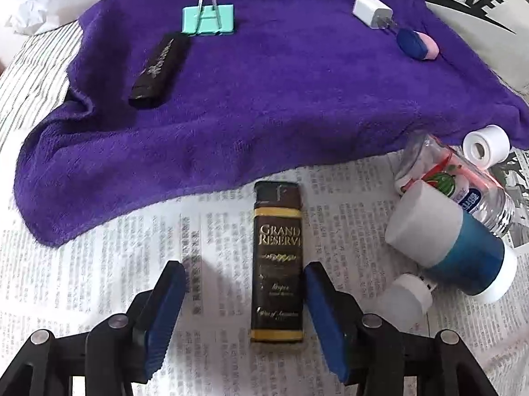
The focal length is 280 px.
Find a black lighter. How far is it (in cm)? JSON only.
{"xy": [277, 263], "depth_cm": 11.7}
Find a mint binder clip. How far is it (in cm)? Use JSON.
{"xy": [209, 18], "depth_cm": 19.0}
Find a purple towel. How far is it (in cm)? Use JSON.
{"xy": [270, 101], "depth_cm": 16.3}
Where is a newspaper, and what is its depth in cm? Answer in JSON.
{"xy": [112, 254], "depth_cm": 12.6}
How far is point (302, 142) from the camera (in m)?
0.126
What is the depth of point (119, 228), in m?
0.132
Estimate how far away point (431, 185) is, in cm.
11.4
